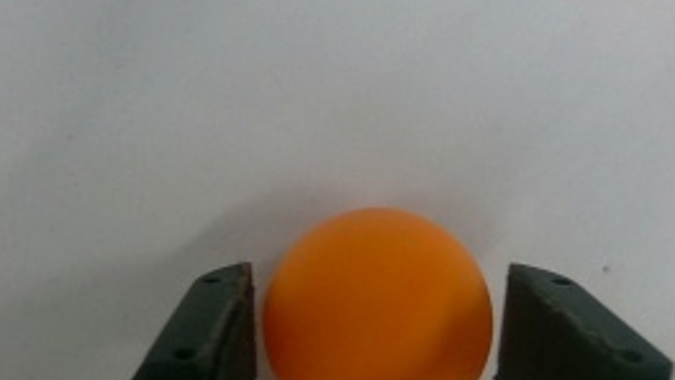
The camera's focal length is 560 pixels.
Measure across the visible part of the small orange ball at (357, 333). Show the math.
Actual size: about 3.6 cm
Edge pixels: (275, 375), (479, 272)
Size in pixels = sqrt((479 - 275)^2 + (375 - 272)^2) = 229 px
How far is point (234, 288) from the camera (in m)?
0.09
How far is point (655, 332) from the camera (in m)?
0.14
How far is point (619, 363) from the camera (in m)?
0.07
